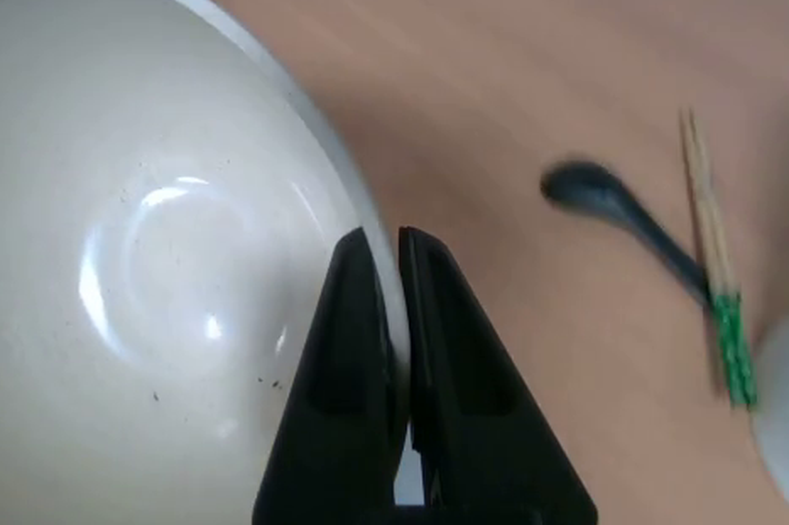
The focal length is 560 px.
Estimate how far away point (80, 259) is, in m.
0.165
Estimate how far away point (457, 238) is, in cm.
36.7
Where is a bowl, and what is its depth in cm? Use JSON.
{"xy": [90, 196], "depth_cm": 16.0}
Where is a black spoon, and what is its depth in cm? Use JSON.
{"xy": [582, 186], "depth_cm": 35.2}
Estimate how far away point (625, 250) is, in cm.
35.5
